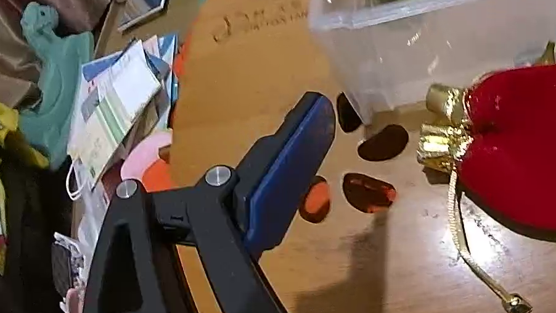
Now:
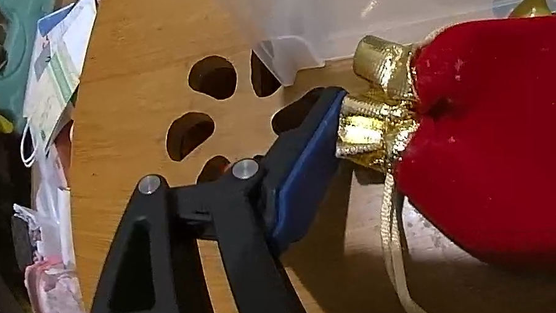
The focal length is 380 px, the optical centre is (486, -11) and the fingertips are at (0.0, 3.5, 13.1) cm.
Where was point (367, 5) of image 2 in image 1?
[432, 63]
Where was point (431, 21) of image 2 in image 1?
[474, 71]
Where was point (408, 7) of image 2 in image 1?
[459, 64]
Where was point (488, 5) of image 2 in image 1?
[512, 60]
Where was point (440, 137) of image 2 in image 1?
[487, 147]
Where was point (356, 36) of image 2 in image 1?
[420, 85]
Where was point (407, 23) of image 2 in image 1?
[455, 74]
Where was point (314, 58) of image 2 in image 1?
[387, 104]
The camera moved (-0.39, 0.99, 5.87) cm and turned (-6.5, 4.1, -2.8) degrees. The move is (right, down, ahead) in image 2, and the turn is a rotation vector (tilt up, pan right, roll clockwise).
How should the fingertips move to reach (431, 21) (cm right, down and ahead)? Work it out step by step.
In image 1: (474, 71)
Lens distortion: too large to triangulate
Depth ≈ 13.0 cm
Right of the camera = (x - centre x) · depth / focal length = (431 - 486) · 13.0 / 380 = -1.9 cm
Down from the camera = (y - centre y) · depth / focal length = (21 - (-11)) · 13.0 / 380 = 1.1 cm
From the fingertips = (right, down, depth) - fingertips = (-1.9, 1.1, 13.0) - (0.0, 3.5, 13.1) = (-1.9, -2.4, -0.1) cm
Is that point where the fingertips would close? no
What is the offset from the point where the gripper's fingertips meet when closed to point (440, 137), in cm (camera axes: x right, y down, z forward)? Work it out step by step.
In image 1: (487, 147)
Lens distortion: too large to triangulate
Depth ≈ 9.3 cm
Right of the camera ≈ -1.2 cm
Down from the camera ≈ 3.9 cm
From the fingertips = (right, down, depth) - fingertips = (-1.2, 3.9, 9.3) - (0.0, 3.5, 13.1) = (-1.2, 0.4, -3.8) cm
Is that point where the fingertips would close? maybe
